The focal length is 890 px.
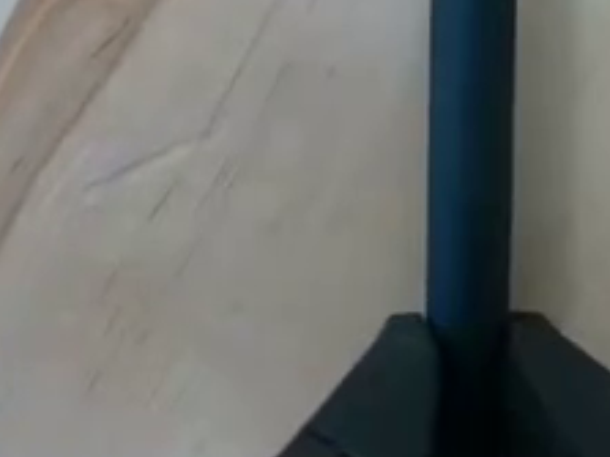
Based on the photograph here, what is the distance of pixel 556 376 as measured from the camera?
0.08 metres

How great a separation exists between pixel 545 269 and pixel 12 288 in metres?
0.06

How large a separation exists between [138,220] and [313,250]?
20mm

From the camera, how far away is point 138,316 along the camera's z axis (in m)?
0.10

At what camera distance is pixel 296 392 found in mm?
102

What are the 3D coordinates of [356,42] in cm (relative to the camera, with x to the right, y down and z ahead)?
(0.6, -2.0, 9.7)

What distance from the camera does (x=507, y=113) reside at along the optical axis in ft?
0.31

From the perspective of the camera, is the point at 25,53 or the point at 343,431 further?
the point at 25,53

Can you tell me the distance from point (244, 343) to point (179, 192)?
0.02 meters

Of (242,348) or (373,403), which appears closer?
(373,403)

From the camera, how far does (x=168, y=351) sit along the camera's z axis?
0.337 feet

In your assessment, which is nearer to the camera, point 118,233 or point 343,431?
point 343,431

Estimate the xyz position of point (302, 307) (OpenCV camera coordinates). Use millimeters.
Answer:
(0, 9, 101)

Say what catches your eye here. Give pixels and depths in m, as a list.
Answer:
- dark pen (466, 36): 0.092 m

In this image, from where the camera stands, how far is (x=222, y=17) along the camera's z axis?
0.10 m

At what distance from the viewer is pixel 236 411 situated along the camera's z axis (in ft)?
0.34

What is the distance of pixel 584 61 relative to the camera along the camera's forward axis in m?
0.09
